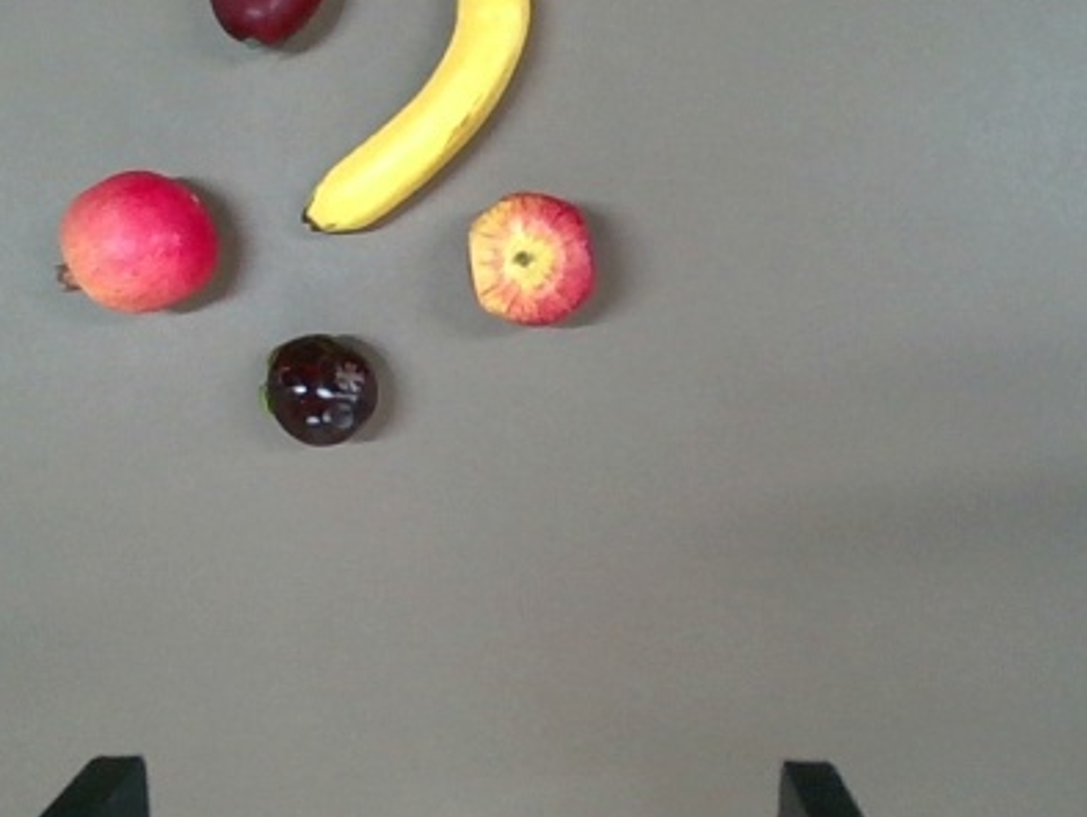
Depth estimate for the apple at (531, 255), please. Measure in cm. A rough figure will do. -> The apple at (531, 255) is at a depth of 54 cm.
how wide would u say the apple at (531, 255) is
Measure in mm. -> A gripper closing on the apple at (531, 255) needs an opening of about 61 mm.
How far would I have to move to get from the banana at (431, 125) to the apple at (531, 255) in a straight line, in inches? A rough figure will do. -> Straight-line distance, the banana at (431, 125) to the apple at (531, 255): 4 in.
